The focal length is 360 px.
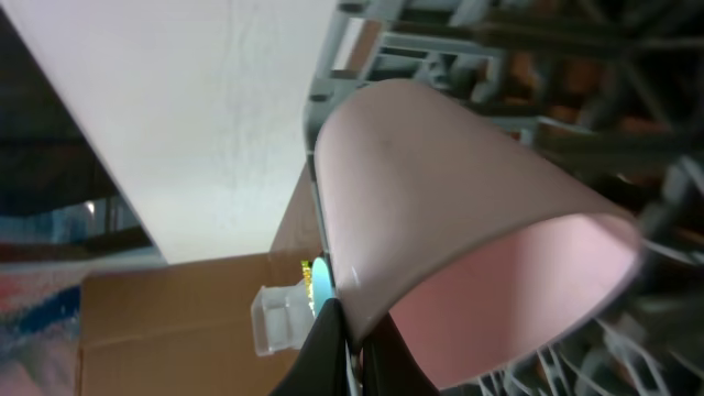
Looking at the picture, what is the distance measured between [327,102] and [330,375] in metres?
0.283

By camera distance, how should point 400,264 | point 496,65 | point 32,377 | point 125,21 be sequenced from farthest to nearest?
point 32,377
point 125,21
point 496,65
point 400,264

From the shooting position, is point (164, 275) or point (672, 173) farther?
point (164, 275)

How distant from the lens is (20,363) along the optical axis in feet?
3.373

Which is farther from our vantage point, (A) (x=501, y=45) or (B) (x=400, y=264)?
(A) (x=501, y=45)

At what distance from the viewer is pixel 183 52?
42.3 cm

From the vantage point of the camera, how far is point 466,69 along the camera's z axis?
253 millimetres

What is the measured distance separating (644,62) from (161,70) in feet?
1.561

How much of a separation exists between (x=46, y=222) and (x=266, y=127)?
0.768 metres

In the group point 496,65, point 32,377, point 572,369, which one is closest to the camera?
point 572,369

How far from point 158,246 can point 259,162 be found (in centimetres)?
57.4

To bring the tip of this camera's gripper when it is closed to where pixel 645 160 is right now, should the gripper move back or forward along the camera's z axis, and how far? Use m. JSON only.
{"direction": "forward", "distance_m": 0.031}

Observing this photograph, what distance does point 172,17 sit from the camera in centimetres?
37.8

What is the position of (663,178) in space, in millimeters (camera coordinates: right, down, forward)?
(134, -8, 151)

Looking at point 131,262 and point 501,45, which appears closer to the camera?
point 501,45

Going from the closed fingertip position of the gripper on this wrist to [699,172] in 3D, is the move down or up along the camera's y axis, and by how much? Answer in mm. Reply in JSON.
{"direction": "up", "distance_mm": 44}

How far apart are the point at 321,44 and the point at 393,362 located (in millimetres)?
452

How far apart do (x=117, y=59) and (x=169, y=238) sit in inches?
27.31

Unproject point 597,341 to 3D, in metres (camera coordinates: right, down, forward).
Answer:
(0.121, 0.071, 0.172)

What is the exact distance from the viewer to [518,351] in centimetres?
12.8

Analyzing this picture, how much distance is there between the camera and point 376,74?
30.0cm

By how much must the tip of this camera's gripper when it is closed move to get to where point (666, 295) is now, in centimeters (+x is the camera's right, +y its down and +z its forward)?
(13.0, 0.6, 5.0)

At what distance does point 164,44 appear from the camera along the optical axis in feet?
1.340

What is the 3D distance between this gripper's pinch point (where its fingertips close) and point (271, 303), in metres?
0.864

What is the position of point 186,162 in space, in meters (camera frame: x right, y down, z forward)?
(-0.298, -0.063, 0.654)

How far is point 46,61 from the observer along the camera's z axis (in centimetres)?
40.0

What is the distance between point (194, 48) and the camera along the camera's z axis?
42.1cm
